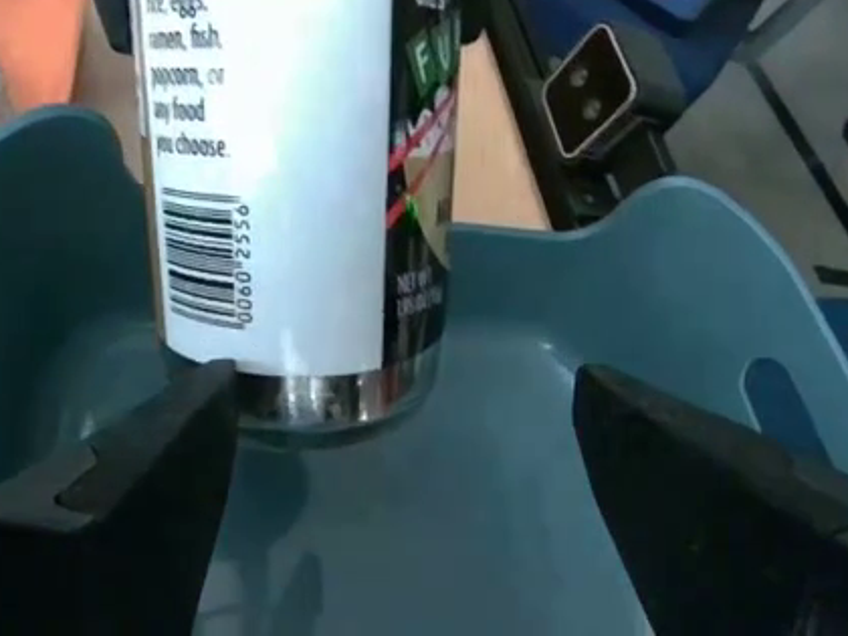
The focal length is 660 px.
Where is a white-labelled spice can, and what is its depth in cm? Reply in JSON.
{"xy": [283, 150], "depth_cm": 9.3}
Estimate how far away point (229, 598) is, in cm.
16.6
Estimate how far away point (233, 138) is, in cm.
9.5
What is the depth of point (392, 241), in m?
0.10
